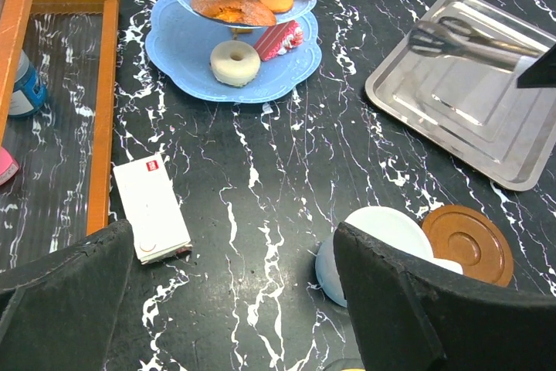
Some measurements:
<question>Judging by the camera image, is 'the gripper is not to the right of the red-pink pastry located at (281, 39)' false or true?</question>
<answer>true</answer>
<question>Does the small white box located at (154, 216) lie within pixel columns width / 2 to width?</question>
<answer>no</answer>
